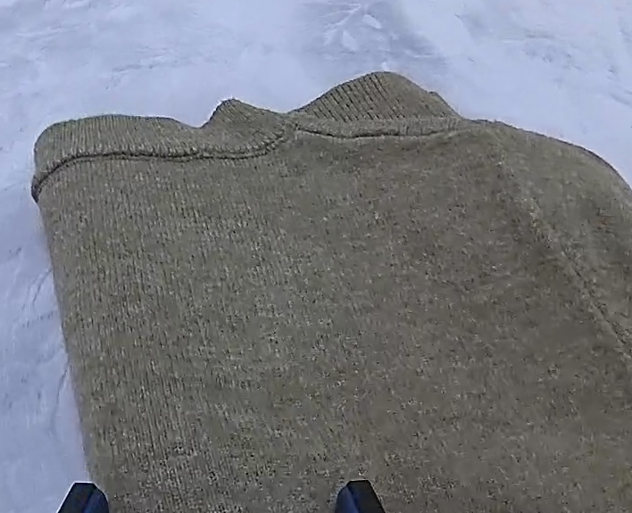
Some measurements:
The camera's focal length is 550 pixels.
Query: From the camera, how far is the surface at (67, 157)? Reply in plain English.
Result: Close to 7.2 inches.
Query: Judging from the image, how far is the surface at (78, 212) from the surface at (378, 385)? Reply in plain English.
Result: Around 4.3 inches, point to point.
Query: Depth of the surface at (336, 464) from the viewer? Reply in plain English.
Result: Close to 5.0 inches.
Query: How far away does the surface at (323, 330) sit from the point where this was shot? Reply in plain English.
Result: It's about 6.1 inches away.
Query: dist the surface at (336, 464) to the surface at (67, 157)? Reply in plain English.
Result: 5.5 inches or so.
Query: Ranking the surface at (306, 217) and the surface at (601, 360) by distance from the camera, which comes out farther? Reply in plain English.
Result: That's the surface at (306, 217).
Query: Identify whichever of the surface at (78, 212) and the surface at (378, 385) lies farther from the camera. Reply in plain English.
Result: It would be the surface at (78, 212).
